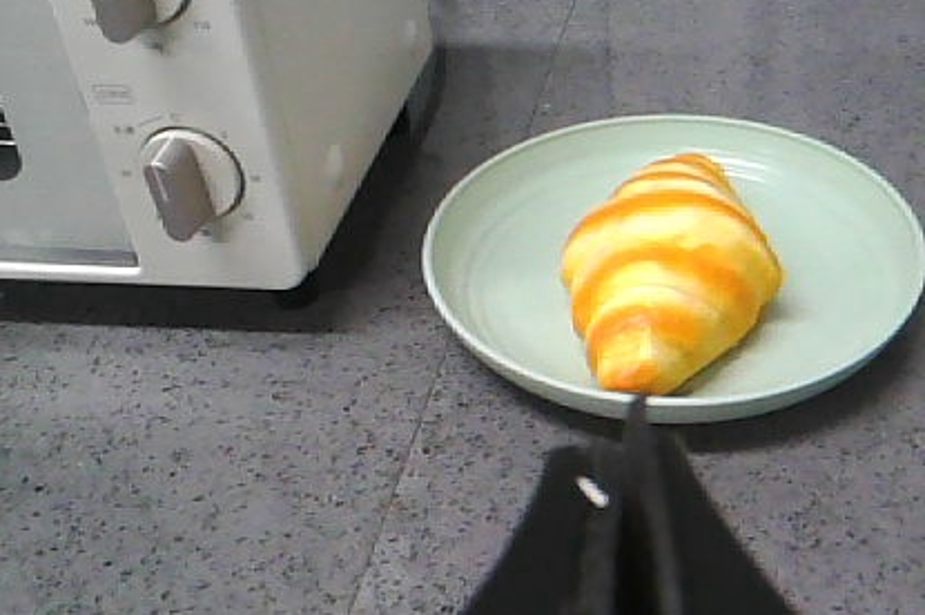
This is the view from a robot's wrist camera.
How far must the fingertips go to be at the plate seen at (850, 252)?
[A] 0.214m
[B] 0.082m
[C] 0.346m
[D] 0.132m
[C] 0.346m
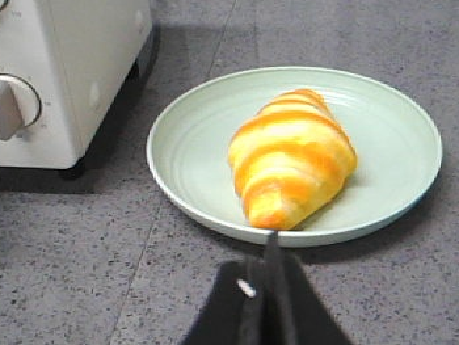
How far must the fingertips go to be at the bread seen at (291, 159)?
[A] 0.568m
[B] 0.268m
[B] 0.268m
